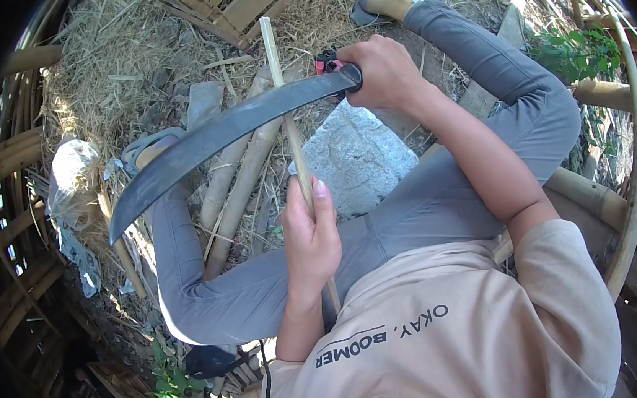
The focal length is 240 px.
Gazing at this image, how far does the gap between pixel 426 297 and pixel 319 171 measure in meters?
0.307

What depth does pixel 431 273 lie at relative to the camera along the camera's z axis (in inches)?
10.50

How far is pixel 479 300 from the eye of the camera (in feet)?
0.555

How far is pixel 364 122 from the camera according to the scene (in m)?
0.424

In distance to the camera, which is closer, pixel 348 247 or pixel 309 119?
pixel 348 247

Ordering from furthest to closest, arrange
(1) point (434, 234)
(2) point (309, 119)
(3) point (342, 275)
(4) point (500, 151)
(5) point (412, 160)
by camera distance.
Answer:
(2) point (309, 119), (5) point (412, 160), (3) point (342, 275), (1) point (434, 234), (4) point (500, 151)

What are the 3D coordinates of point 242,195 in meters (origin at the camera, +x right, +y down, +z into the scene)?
(-0.181, -0.010, 0.537)

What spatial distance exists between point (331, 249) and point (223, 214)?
1.355 feet

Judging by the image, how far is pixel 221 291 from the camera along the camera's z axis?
382 millimetres

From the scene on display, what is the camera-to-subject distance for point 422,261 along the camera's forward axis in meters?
0.283

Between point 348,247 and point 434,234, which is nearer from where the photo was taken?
point 434,234

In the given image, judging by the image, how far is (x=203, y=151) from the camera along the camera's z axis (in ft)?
0.547

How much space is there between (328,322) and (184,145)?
1.171 ft

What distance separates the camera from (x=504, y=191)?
22.6 centimetres

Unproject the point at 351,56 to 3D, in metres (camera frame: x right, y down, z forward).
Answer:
(0.035, -0.165, 0.234)

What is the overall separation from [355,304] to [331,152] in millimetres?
277

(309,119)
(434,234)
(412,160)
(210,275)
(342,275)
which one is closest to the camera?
(434,234)

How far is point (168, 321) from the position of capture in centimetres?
37.2

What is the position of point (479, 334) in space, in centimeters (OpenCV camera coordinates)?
(13.3, 11.0, 13.6)

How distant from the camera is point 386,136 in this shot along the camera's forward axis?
428mm

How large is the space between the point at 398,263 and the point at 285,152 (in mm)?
366

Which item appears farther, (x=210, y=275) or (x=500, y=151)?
(x=210, y=275)

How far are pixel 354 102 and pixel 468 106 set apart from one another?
392 mm
